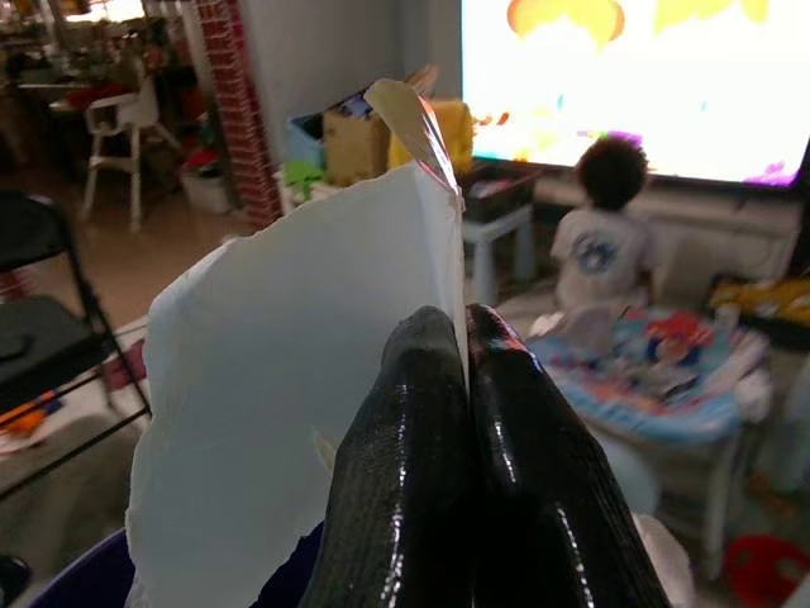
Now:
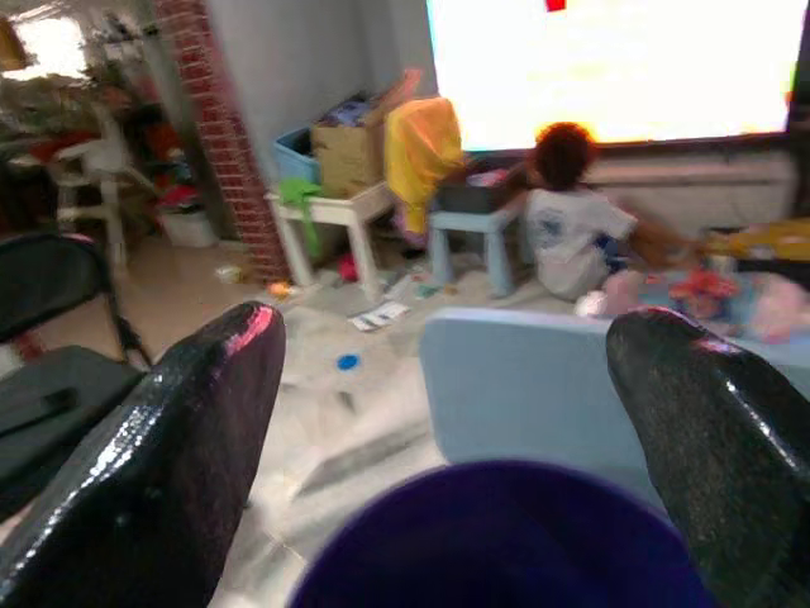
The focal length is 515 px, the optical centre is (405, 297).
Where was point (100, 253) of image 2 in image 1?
[66, 215]
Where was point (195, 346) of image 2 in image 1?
on the gripper
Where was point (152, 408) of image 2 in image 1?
on the gripper
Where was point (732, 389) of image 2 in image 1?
on the gripper
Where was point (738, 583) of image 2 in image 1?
on the gripper
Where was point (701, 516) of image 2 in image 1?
on the gripper
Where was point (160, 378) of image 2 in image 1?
on the gripper
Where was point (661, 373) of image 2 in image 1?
on the gripper
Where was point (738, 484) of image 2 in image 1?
on the gripper
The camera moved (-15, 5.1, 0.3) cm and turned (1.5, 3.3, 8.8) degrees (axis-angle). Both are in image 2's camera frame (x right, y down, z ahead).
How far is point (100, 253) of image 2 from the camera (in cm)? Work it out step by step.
Same point in image 1: (66, 215)
Lens distortion: small
With the camera's turn undone = (66, 215) rotated by (-1.5, -3.3, -8.8) degrees = (15, 283)
Disparity in x = 15 - 100 = -85 px
Pixels from centre = 15 - 405 = -390 px
Depth = (focal length × move right - pixels from centre × move ahead) / disparity = (515 × (-15) - (-390) × 0.3) / (-85) = (-7725 - (-117)) / (-85) = -7608 / (-85) = 89.5 cm
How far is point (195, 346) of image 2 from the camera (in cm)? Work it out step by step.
Same point in image 1: it moves with the camera, so can't triangulate
Depth by eye ≈ 7.4 cm
